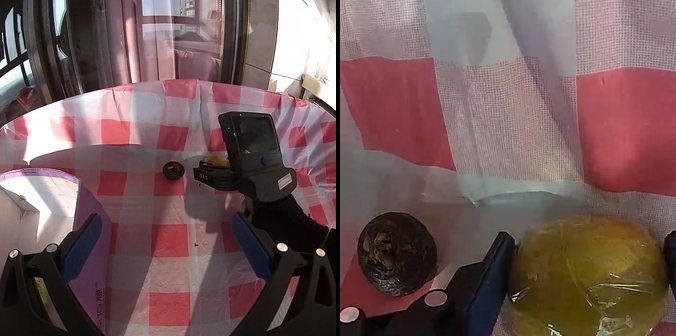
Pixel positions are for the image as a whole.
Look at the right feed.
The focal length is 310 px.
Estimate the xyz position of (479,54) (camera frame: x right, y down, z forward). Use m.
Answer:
(-0.011, -0.039, 0.104)

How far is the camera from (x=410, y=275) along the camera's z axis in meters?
0.12

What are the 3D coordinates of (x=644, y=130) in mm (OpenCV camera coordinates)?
(48, -14, 103)

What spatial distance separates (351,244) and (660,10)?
0.18 m

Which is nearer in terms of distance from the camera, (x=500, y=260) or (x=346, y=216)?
(x=500, y=260)

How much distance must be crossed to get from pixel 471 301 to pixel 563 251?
3.3 centimetres

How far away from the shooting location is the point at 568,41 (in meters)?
0.10

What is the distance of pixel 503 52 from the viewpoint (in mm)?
105

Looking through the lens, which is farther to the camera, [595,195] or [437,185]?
[437,185]

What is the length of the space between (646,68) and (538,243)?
6.9cm

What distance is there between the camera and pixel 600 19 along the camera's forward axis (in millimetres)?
89

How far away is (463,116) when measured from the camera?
12.1 centimetres

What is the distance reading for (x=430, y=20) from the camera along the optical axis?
0.334 feet

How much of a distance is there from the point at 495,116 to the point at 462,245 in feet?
0.18

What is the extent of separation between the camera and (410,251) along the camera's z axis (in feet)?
0.39

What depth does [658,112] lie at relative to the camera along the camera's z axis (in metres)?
0.10

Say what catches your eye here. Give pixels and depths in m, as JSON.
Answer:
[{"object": "red-and-white checked tablecloth", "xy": [638, 130], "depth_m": 0.104}, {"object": "small dark round fruit", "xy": [397, 261], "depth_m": 0.115}]

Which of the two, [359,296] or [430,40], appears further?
[359,296]
